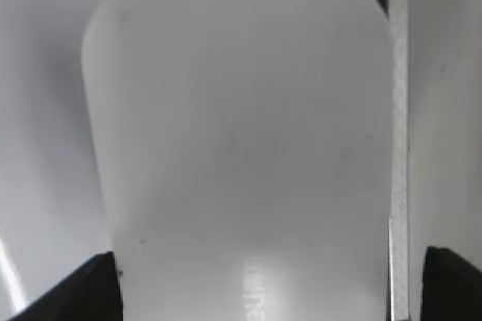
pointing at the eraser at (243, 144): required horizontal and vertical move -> To aim the arm at the eraser, jog it 0.5 centimetres to the left and 3.6 centimetres up.
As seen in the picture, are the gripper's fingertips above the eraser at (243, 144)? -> No.
